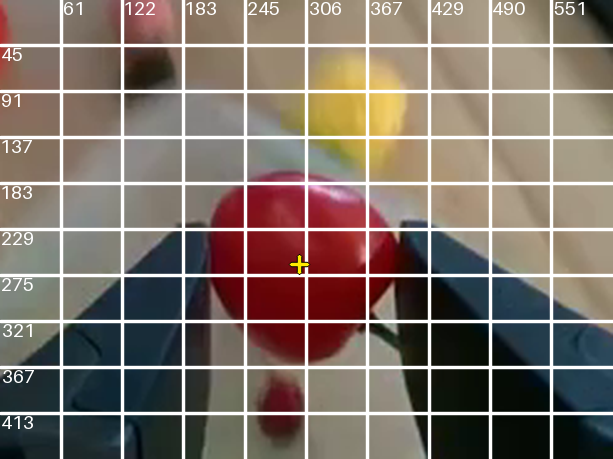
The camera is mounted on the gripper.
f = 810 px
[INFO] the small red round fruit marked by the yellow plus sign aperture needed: 24 millimeters
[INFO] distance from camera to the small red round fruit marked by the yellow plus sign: 100 millimeters
